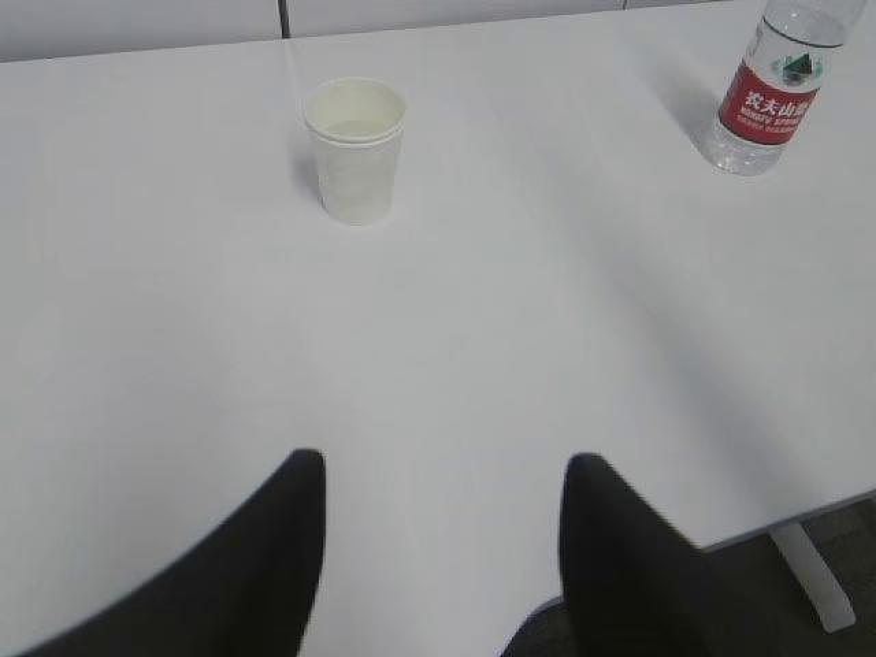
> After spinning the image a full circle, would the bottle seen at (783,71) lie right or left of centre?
right
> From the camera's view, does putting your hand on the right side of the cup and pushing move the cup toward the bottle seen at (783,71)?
no
